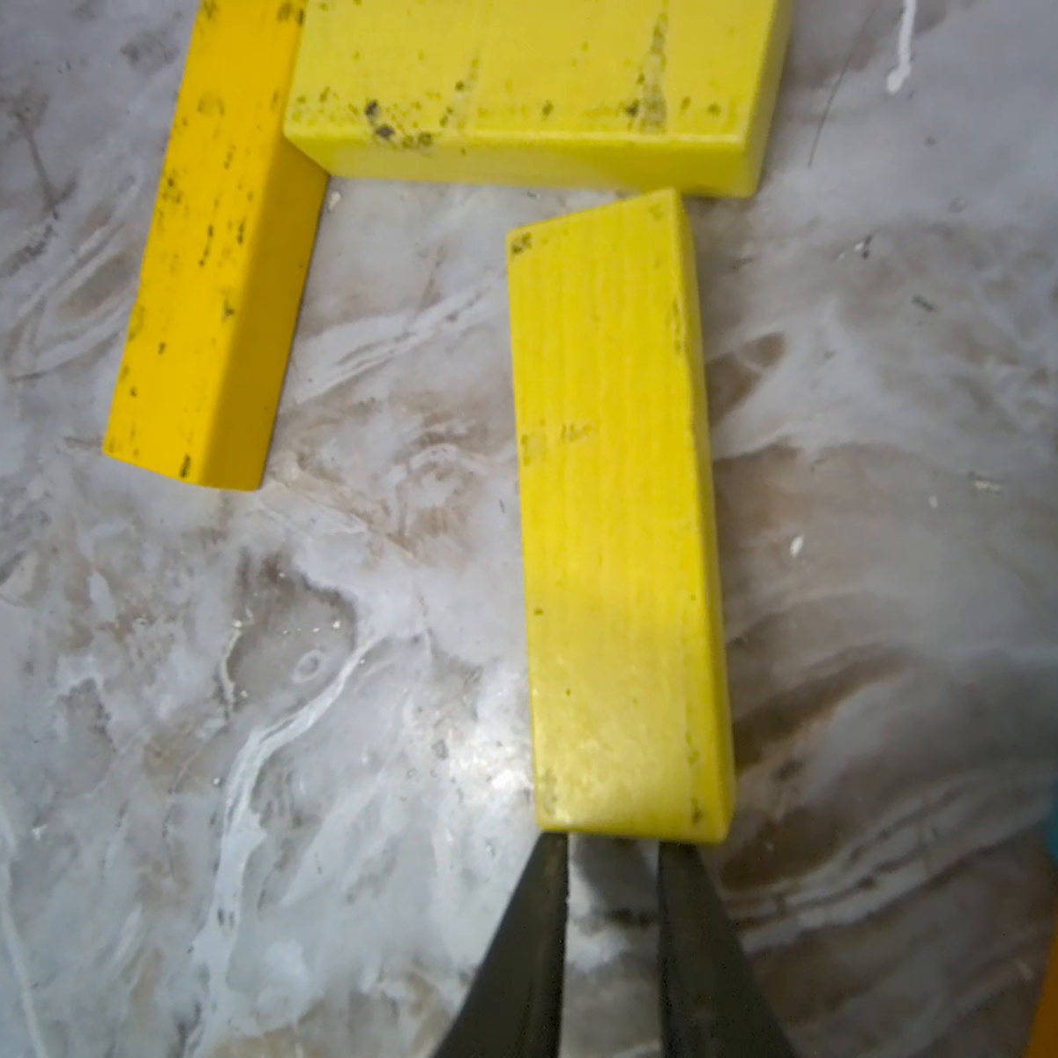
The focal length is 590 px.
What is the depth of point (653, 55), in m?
0.09
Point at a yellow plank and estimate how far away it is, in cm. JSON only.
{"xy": [547, 93], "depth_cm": 9.5}
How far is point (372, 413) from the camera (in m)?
0.12
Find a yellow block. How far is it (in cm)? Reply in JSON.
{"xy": [612, 416], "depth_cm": 8.9}
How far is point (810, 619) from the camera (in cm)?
9.2
